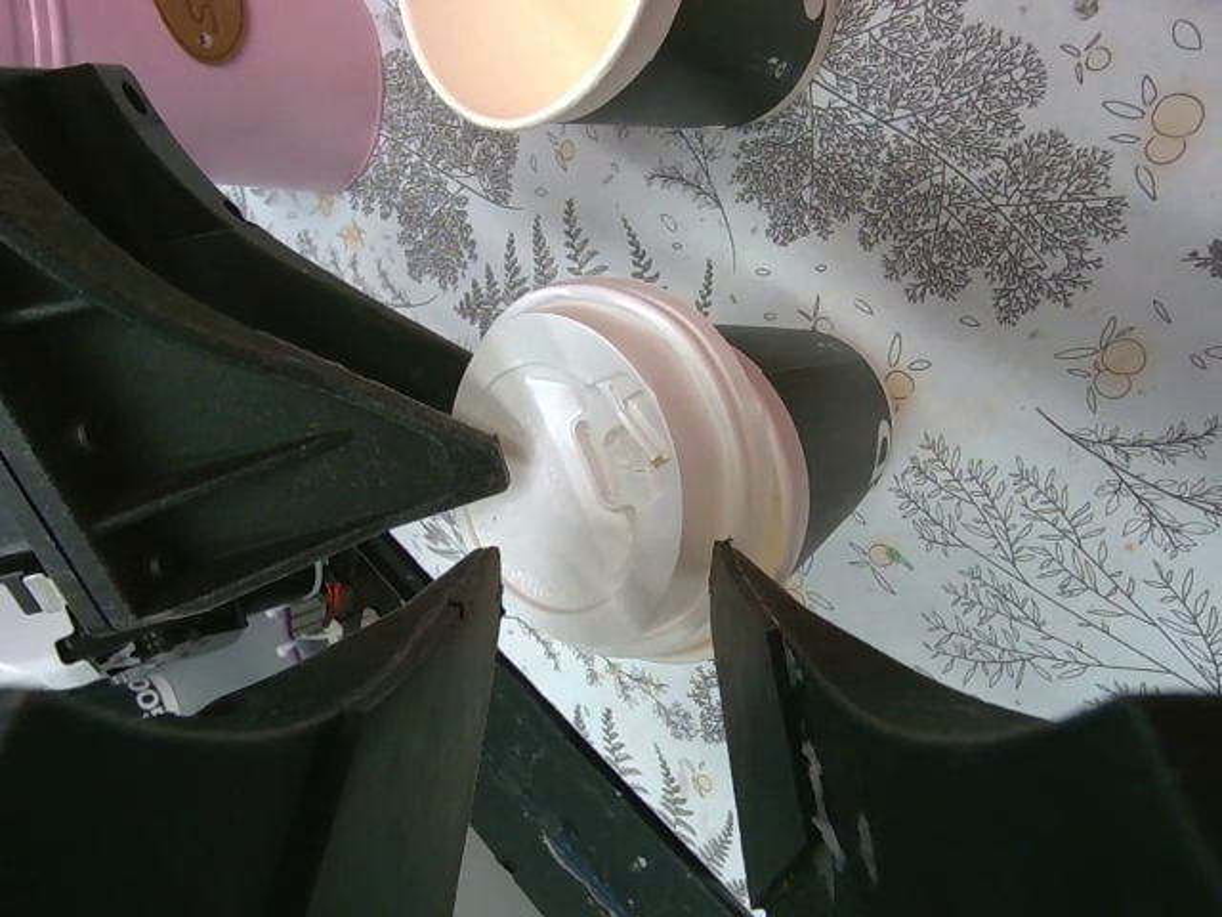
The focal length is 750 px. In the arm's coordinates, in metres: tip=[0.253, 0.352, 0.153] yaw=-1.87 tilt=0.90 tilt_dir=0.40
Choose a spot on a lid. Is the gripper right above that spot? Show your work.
Lid: pixel (583, 526)
Where the gripper would land: (637, 549)
Offset right in the picture ≈ -0.015 m
Offset up in the picture ≈ 0.002 m
Picture right, in the arm's axes = (cos(yaw), sin(yaw)) = (cos(-1.87), sin(-1.87)) = (-0.295, -0.956)
Picture up, in the arm's axes = (-sin(yaw), cos(yaw)) = (0.956, -0.295)
Move = offset right × picture right + offset up × picture up = -0.015 × (-0.295, -0.956) + 0.002 × (0.956, -0.295) = (0.006, 0.014) m
New position = tip + move = (0.253, 0.352) + (0.006, 0.014) = (0.259, 0.366) m
Length of the move = √(0.006² + 0.014²) = 0.015 m
Lined up (within 0.02 m)? 0.015 < 0.02, so yes
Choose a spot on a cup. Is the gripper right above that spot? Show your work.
Cup: pixel (516, 65)
Where the gripper would land: (637, 549)
Offset right in the picture ≈ -0.070 m
Offset up in the picture ≈ 0.112 m
Picture right, in the arm's axes = (cos(yaw), sin(yaw)) = (cos(-1.87), sin(-1.87)) = (-0.295, -0.956)
Picture up, in the arm's axes = (-sin(yaw), cos(yaw)) = (0.956, -0.295)
Move = offset right × picture right + offset up × picture up = -0.070 × (-0.295, -0.956) + 0.112 × (0.956, -0.295) = (0.128, 0.034) m
New position = tip + move = (0.253, 0.352) + (0.128, 0.034) = (0.381, 0.386) m
Length of the move = √(0.128² + 0.034²) = 0.132 m
Lined up (within 0.02 m)? 0.132 ≥ 0.02, so no
